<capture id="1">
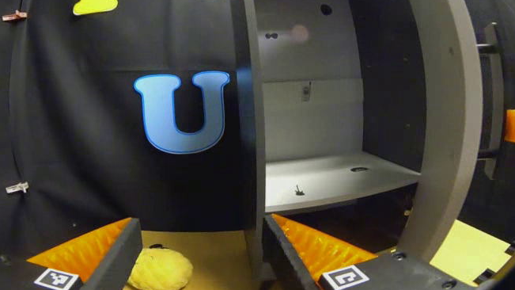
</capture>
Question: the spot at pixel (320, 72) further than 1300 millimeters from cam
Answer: no

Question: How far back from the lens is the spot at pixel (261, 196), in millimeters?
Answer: around 411 millimeters

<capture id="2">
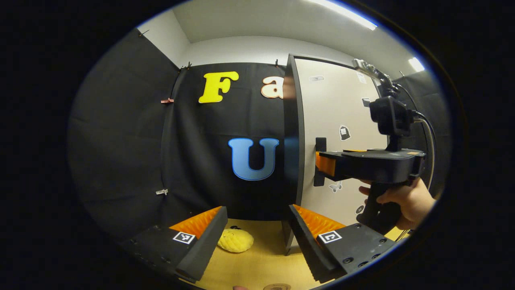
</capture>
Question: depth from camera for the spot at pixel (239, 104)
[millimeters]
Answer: around 805 millimeters

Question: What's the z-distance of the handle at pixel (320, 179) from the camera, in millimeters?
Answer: around 319 millimeters

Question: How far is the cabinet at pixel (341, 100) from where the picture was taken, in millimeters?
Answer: around 330 millimeters

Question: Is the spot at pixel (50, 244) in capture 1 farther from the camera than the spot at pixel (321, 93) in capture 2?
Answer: yes

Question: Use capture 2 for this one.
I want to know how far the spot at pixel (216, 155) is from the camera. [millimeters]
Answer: around 789 millimeters

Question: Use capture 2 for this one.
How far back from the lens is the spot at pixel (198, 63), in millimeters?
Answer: around 812 millimeters

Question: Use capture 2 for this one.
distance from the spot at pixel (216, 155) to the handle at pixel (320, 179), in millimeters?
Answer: around 638 millimeters

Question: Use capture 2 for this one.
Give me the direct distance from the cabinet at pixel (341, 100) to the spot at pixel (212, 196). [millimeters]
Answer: around 919 millimeters

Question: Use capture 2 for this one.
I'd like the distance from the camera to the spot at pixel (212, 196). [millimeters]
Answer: around 782 millimeters

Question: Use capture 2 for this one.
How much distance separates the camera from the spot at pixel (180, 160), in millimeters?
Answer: around 762 millimeters

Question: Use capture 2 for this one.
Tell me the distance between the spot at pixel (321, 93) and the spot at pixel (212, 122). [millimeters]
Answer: around 671 millimeters

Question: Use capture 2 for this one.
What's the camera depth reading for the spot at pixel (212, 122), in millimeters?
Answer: around 793 millimeters

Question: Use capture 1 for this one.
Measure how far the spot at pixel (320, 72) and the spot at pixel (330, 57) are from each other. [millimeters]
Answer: around 61 millimeters

